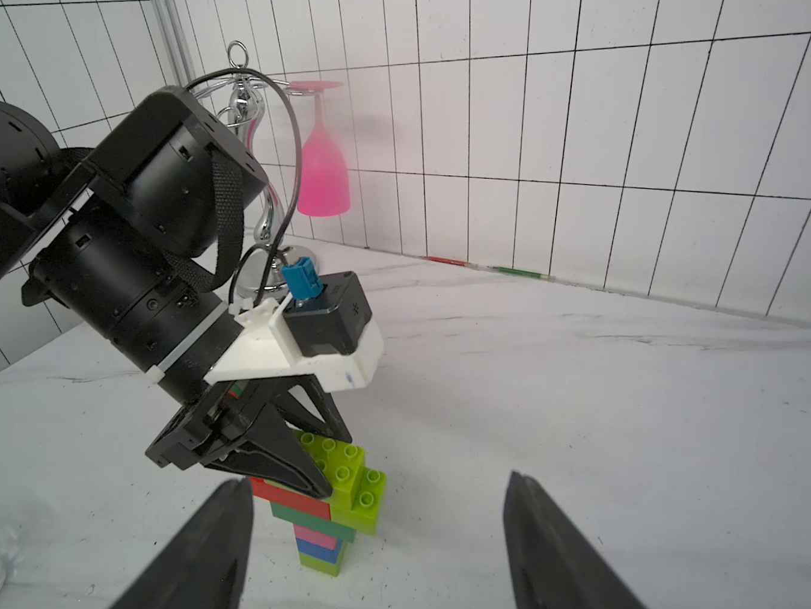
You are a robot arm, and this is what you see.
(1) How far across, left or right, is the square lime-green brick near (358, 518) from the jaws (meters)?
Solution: Left by 0.014 meters.
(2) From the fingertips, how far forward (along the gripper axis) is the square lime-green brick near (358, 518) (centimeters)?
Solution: 10.7 centimeters.
